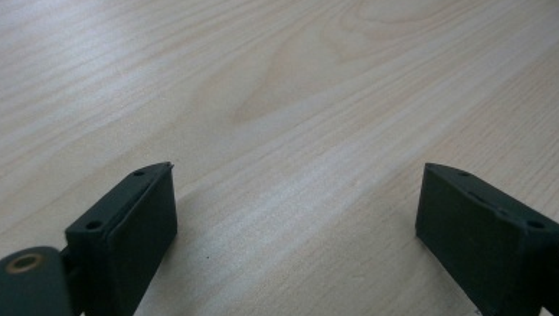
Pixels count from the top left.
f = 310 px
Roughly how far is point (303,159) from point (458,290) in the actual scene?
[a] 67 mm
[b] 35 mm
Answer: [a]
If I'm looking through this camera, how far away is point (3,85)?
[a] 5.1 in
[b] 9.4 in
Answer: [a]
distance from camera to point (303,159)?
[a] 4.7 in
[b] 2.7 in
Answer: [a]
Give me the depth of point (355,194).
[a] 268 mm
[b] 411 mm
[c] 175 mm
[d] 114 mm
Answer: [d]
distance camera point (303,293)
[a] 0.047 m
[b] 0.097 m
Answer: [b]
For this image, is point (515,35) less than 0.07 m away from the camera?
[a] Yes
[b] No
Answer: [b]
